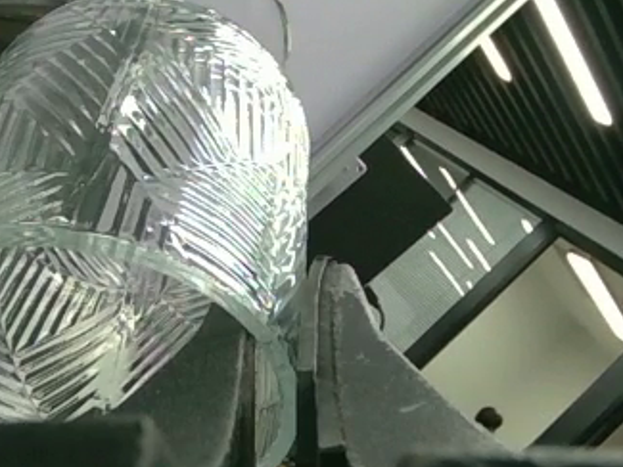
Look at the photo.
nearer item, pixel (614, 157) vs pixel (60, 311) - pixel (60, 311)
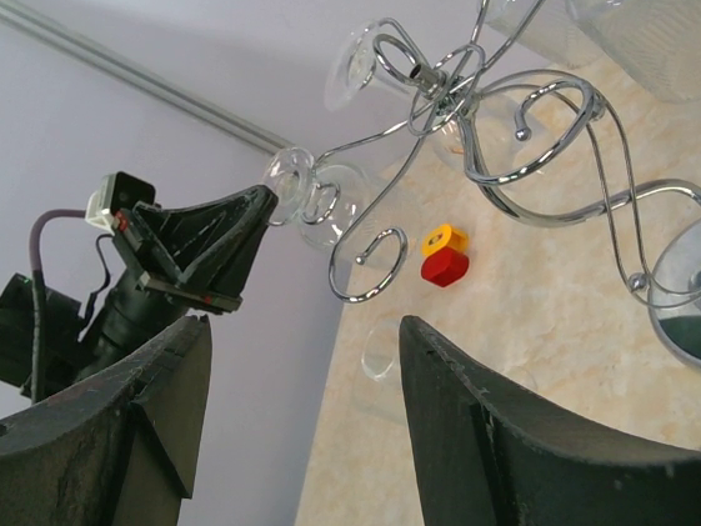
nearer item, pixel (84, 5) vs pixel (477, 420) - pixel (477, 420)
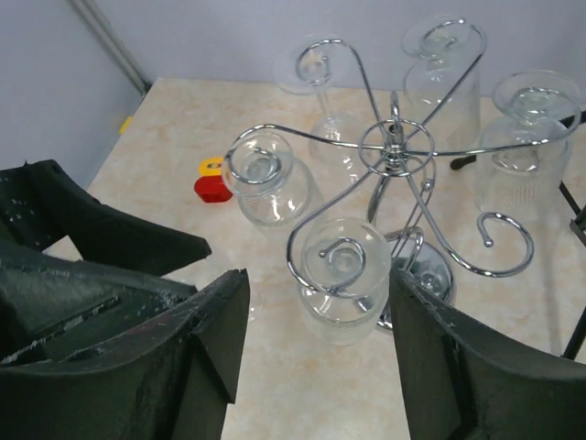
nearer item, pixel (499, 87) vs pixel (28, 106) - pixel (499, 87)
